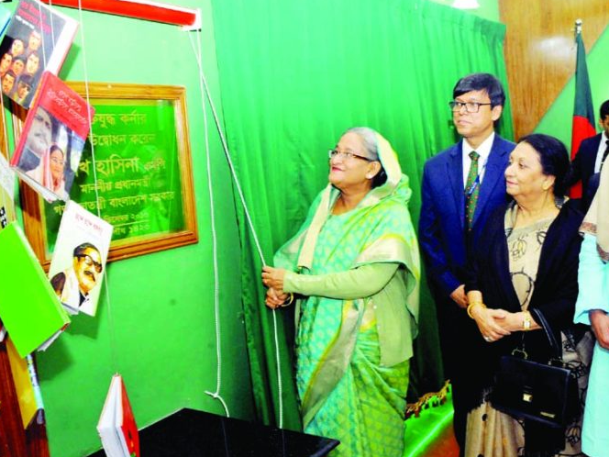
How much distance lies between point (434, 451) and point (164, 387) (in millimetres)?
1572

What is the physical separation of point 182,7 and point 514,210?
4.22 ft

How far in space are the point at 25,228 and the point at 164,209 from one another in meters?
0.48

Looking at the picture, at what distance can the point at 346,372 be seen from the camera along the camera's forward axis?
2.18 m

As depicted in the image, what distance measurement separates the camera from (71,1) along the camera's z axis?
167 centimetres

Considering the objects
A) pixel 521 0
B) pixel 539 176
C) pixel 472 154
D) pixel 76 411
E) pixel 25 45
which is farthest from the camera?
pixel 521 0

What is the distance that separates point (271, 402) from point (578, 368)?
103 centimetres

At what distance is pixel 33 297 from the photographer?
1.20 metres

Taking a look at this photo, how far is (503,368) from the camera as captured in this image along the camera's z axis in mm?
2065

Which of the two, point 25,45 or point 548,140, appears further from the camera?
point 548,140

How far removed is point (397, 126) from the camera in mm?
3162

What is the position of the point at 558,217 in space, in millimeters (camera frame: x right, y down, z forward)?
(821, -37, 2081)

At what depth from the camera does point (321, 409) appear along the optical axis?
2.22 m

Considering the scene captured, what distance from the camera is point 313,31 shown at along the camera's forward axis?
2622 millimetres

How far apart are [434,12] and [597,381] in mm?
2338

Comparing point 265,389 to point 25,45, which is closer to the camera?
point 25,45

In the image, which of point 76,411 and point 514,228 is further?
point 514,228

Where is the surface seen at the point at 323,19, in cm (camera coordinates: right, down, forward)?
(8, -86, 267)

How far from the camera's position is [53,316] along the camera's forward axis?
120 cm

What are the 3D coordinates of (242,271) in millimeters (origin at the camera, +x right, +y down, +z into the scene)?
(-214, 148, 2205)

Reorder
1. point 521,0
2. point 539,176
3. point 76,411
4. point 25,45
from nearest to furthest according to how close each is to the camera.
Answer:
1. point 25,45
2. point 76,411
3. point 539,176
4. point 521,0

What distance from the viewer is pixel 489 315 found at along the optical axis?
83.1 inches

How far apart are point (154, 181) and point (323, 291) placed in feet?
2.15
